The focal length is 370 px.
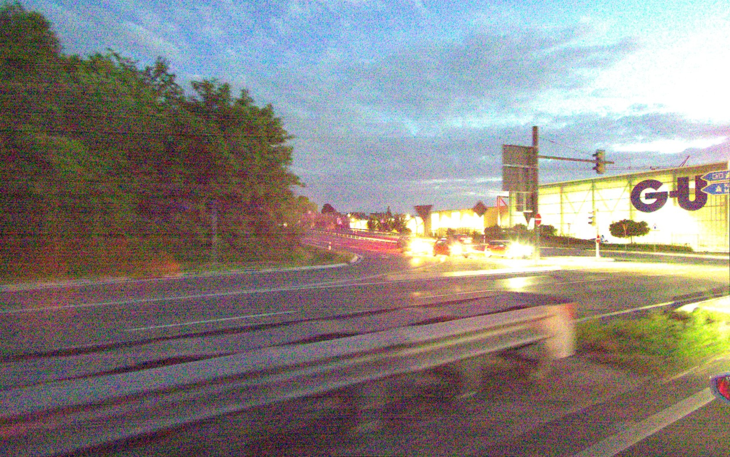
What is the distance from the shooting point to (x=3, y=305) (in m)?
8.91

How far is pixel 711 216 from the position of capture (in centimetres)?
5277

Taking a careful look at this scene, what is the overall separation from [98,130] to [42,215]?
34.3 feet

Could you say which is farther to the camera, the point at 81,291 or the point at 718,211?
the point at 718,211

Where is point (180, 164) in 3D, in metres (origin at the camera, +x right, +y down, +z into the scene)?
(-10.49, -3.61, 21.01)

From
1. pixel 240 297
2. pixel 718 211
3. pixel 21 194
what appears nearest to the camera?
pixel 240 297

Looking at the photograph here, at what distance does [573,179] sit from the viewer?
6975 cm

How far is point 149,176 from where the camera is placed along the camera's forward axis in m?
20.2

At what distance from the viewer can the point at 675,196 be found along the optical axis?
56.1 metres

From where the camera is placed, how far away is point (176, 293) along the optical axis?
35.4 feet

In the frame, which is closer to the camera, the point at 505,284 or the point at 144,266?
the point at 505,284

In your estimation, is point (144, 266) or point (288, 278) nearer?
point (288, 278)

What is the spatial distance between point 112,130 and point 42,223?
10.5 m

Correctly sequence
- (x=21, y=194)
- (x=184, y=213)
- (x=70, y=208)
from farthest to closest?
(x=184, y=213), (x=70, y=208), (x=21, y=194)

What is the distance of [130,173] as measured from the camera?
19.8 meters

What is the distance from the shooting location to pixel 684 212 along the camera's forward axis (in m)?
55.3

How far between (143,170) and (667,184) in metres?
68.8

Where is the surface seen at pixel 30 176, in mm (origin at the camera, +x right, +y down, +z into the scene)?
(-14174, -2199, 15751)

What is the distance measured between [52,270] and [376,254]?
25.1m

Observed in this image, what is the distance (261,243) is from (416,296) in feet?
55.1

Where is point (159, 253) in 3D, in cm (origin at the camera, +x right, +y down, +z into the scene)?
(-1059, 110, 1908)

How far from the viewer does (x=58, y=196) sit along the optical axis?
1534cm

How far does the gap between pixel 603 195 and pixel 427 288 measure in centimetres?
6733
